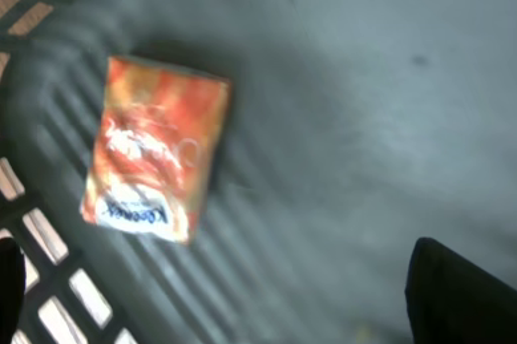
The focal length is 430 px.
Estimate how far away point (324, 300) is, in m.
0.203
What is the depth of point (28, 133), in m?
0.212
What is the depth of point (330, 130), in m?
0.197
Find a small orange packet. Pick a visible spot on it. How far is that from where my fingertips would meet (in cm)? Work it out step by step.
Where the fingertips would meet: at (206, 263), depth ≈ 9.5 cm
Small orange packet: at (164, 100), depth ≈ 17.2 cm
Ahead = object depth − fingertip depth = 17.2 − 9.5 = 7.7 cm
Right of the fingertips ≈ -1.7 cm
Down from the fingertips ≈ -3.8 cm
Distance = √(ahead² + right² + down²) = √(7.7² + (-1.7)² + (-3.8)²) = 8.8 cm
